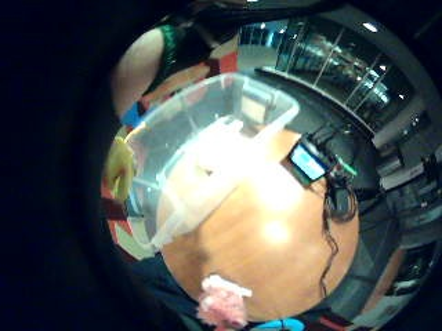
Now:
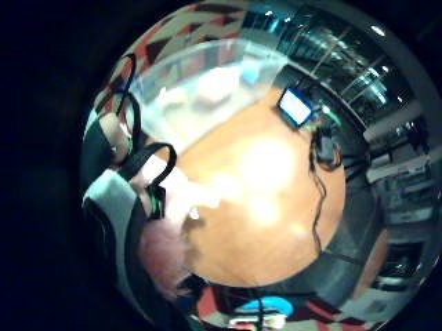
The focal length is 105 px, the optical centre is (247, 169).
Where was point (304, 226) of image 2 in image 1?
[314, 281]
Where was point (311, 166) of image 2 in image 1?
[325, 225]
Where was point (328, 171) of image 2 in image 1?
[341, 223]
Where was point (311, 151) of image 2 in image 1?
[325, 207]
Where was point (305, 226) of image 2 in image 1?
[315, 280]
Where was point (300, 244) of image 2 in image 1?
[310, 293]
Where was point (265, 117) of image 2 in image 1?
[277, 176]
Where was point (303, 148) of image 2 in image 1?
[316, 206]
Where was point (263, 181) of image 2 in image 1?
[276, 253]
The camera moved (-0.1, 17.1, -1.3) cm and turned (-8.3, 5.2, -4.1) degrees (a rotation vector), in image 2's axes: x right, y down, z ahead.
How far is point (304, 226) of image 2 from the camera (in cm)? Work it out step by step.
In image 1: (314, 281)
Lens distortion: too large to triangulate
Depth ≈ 25.4 cm
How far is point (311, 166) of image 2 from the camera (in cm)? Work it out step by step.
In image 1: (325, 225)
Lens distortion: too large to triangulate
Depth ≈ 32.1 cm
